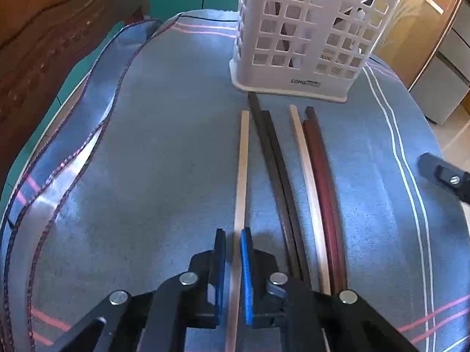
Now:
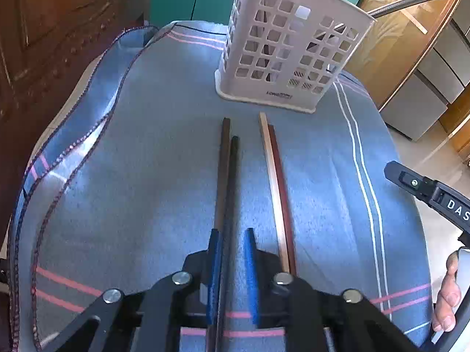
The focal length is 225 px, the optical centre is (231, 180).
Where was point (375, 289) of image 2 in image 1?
[422, 306]
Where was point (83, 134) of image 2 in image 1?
[77, 148]
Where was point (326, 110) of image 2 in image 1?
[359, 98]
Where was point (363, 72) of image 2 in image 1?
[384, 55]
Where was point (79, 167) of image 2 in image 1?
[71, 190]
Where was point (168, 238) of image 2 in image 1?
[181, 272]
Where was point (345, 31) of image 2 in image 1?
[374, 4]
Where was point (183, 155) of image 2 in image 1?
[196, 164]
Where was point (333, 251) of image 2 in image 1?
[380, 270]
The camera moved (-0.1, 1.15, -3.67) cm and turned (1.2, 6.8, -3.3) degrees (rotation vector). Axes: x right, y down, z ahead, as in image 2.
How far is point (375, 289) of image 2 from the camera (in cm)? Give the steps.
In image 1: (422, 306)
Lens distortion: too large to triangulate
Depth by eye ≈ 15.9 cm
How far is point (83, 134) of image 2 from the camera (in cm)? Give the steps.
In image 1: (77, 148)
Lens distortion: too large to triangulate
Depth by eye ≈ 15.7 cm
